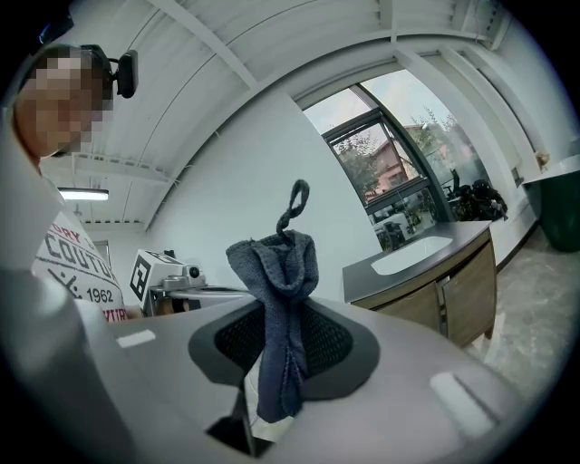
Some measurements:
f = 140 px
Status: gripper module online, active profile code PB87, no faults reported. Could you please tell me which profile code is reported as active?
The active profile code is PB87.

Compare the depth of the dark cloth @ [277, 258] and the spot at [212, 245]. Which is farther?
The spot at [212, 245]

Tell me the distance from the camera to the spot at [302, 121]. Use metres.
1.088m

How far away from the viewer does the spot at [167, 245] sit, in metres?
2.104m

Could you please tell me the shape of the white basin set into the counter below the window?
Roughly oval, with rounded edges

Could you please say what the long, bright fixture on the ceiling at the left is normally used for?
Lighting the room

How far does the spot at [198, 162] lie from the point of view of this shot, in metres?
1.659m

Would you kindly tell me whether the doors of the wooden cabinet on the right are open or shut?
They are shut.

